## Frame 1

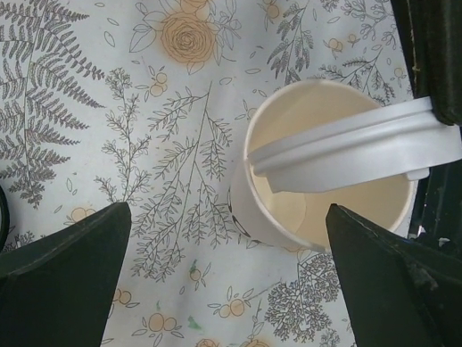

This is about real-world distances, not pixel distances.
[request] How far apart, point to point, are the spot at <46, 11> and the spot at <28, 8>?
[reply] 0.5 inches
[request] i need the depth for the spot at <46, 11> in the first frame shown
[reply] 9.6 inches
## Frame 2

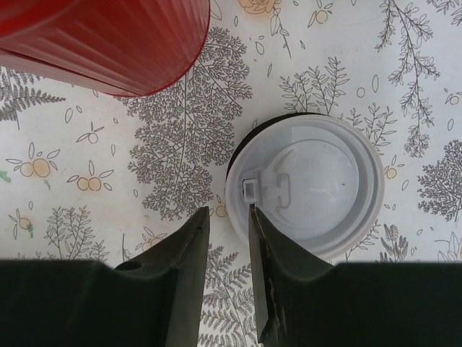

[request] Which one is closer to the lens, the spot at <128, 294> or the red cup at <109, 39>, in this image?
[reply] The spot at <128, 294>
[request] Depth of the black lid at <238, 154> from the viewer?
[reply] 6.7 inches
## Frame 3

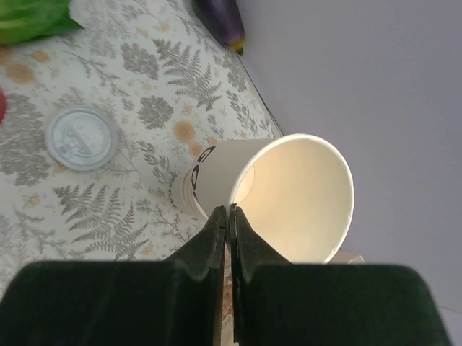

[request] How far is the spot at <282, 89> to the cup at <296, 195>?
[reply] 15.9 inches
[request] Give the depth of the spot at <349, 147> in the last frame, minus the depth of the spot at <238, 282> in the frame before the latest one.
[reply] 12.2 inches
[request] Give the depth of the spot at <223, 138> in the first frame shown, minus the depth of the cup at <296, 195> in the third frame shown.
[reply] 2.4 inches
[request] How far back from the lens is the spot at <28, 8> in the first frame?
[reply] 9.5 inches
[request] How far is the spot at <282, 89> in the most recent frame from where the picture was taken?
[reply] 22.2 inches
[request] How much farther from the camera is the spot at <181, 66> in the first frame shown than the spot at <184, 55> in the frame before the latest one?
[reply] 4.5 inches
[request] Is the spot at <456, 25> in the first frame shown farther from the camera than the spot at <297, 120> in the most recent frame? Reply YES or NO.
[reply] NO
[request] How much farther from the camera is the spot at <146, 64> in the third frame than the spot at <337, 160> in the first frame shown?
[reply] 14.6 inches
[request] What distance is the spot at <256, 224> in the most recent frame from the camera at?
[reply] 9.0 inches
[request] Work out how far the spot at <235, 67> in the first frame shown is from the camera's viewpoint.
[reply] 11.0 inches
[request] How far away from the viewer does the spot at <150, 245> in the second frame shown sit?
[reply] 8.1 inches
